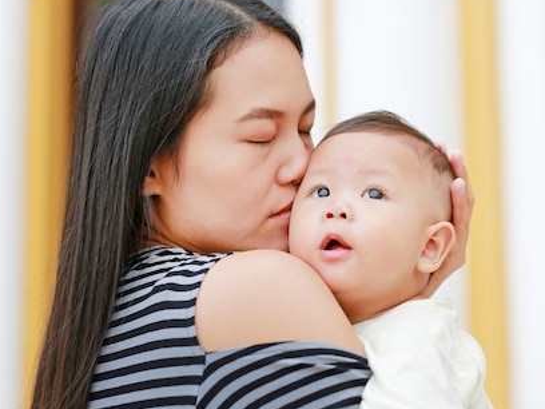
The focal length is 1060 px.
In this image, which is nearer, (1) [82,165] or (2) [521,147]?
(1) [82,165]

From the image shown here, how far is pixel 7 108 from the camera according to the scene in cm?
452

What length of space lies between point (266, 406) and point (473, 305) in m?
2.37

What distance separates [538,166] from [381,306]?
1920 mm

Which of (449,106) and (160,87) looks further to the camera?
(449,106)

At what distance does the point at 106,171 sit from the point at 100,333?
21 centimetres

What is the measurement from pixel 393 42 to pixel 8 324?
2140mm

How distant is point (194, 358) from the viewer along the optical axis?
113cm

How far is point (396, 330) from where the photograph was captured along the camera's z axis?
1177mm

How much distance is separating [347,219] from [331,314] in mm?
164

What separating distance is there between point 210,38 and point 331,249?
30cm

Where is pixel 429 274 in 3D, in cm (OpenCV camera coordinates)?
(20, 9, 135)

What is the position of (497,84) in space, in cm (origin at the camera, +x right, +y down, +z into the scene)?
(71, -38, 330)

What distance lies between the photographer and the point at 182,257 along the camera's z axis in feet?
4.13

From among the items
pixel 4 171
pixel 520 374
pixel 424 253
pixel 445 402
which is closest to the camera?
pixel 445 402

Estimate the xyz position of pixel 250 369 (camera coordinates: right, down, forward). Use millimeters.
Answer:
(-22, 169, 1089)

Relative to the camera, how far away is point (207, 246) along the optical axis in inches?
53.0

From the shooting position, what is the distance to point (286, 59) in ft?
4.39

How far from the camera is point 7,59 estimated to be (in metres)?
4.54

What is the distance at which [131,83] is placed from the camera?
1.32 meters

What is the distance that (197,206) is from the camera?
4.31 ft

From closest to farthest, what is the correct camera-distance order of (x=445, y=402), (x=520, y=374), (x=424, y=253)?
(x=445, y=402) → (x=424, y=253) → (x=520, y=374)

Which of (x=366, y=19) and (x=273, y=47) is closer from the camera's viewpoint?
(x=273, y=47)
